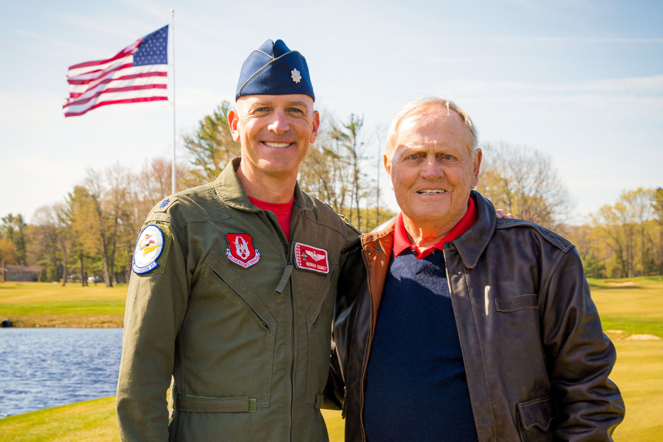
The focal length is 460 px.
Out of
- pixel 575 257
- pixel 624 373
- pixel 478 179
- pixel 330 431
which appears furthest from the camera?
pixel 624 373

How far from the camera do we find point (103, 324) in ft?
92.7

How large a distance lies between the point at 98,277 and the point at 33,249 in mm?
9248

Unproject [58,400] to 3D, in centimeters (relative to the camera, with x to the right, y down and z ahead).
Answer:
(-695, 457, 1182)

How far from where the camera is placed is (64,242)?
60.6m

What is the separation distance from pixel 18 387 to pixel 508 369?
1644 centimetres

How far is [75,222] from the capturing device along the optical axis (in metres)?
52.4

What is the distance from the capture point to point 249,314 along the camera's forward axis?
237 cm

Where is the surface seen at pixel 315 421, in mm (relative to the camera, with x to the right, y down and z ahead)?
(-88, 1084, 2516)

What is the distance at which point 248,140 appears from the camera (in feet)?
8.91

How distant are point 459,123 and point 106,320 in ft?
102

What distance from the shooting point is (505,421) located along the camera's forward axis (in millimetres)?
2062

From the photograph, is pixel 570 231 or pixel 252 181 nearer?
pixel 252 181

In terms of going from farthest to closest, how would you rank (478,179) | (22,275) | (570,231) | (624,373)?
(22,275), (570,231), (624,373), (478,179)

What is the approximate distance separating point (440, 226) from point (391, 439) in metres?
1.16

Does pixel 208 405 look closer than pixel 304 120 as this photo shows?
Yes

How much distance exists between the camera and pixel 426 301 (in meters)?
2.42

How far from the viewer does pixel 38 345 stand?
864 inches

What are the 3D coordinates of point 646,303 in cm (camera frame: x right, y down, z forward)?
(1899, 494, 2800)

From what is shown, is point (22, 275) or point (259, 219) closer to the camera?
point (259, 219)

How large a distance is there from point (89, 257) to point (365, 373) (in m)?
66.3

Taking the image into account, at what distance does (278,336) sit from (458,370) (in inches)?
35.7

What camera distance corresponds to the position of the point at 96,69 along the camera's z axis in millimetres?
11648
